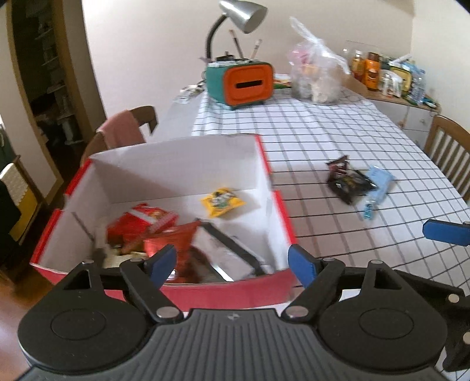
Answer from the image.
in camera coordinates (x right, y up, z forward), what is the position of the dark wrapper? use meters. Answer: (0.197, 0.021, 0.342)
